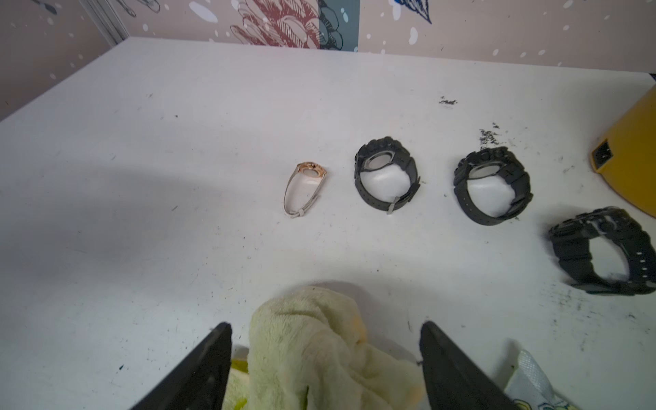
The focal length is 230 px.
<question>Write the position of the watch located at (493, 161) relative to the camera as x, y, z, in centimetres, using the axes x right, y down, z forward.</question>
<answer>(18.3, -4.2, 25.2)</answer>
